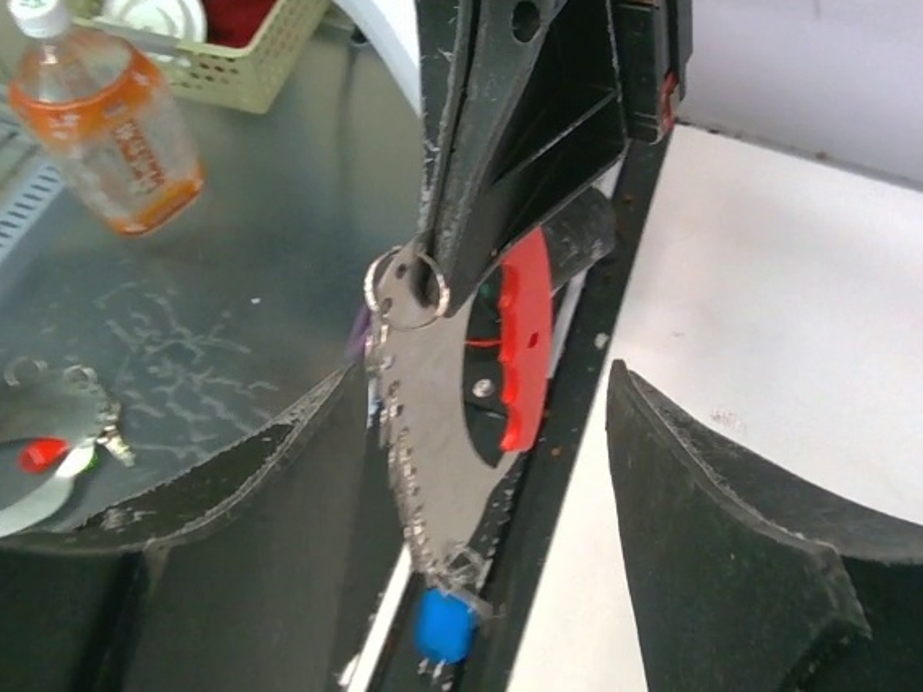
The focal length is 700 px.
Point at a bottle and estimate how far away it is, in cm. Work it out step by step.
Pixel: (93, 101)
Endpoints: (41, 143), (152, 64)
Apparent size = sqrt((152 - 41)^2 + (143 - 64)^2) = 136 px
Physical size ≈ 9.4 cm
Depth = focal length * physical size / apparent size = 700 * 9.4 / 136 = 48.4 cm
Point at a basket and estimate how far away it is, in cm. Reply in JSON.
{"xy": [231, 76], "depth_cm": 62.7}
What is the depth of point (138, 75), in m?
0.494
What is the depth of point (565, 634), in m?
0.459
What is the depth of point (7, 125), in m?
0.650
